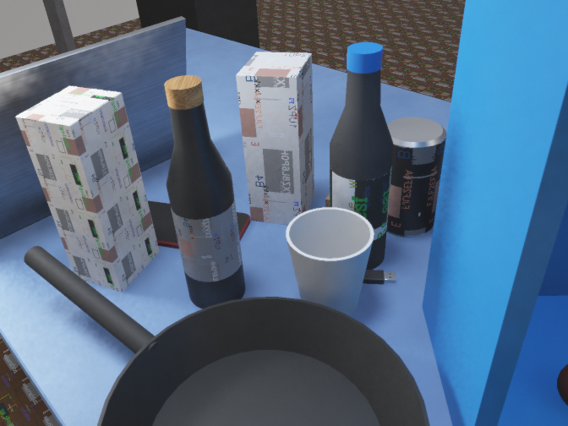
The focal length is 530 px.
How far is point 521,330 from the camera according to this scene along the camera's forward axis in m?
0.313

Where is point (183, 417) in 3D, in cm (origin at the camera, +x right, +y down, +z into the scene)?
(-8.3, 16.8, 43.4)

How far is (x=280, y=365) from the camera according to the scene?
473 mm

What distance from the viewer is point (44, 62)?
22.02 inches

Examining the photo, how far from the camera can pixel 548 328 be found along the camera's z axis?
483 millimetres

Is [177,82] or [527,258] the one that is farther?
[177,82]

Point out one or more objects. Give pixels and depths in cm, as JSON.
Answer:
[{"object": "box", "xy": [92, 183], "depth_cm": 48.8}, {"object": "bottle", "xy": [202, 200], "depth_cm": 45.8}]

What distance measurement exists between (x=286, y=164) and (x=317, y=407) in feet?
0.877

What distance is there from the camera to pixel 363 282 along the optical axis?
0.558 meters

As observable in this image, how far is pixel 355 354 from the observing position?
0.456 metres

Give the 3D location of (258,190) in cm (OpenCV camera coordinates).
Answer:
(-3.1, -2.7, 62.8)

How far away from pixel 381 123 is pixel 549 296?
22.6 centimetres

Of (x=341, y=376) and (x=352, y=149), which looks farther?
(x=352, y=149)

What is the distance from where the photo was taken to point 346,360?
0.461 m

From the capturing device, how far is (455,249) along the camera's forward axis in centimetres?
40.5

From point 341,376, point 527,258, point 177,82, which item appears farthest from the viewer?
point 341,376

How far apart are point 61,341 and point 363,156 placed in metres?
0.342

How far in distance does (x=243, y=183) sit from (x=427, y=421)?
42.6 cm
